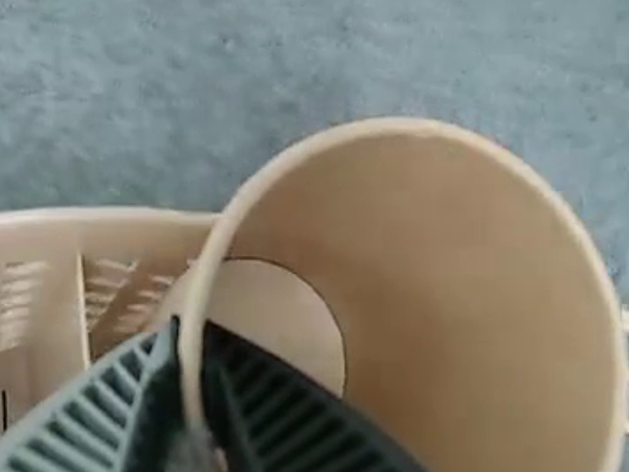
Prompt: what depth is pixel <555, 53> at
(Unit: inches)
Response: Roughly 18.6 inches

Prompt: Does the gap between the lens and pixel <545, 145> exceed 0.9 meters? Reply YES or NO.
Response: NO

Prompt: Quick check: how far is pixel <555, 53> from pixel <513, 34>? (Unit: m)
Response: Roughly 0.028 meters

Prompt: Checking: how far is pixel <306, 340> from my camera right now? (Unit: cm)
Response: Roughly 21.3 centimeters

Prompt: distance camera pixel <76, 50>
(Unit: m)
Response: Roughly 0.369 meters

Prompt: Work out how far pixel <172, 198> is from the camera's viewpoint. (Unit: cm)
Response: Roughly 36.5 centimeters

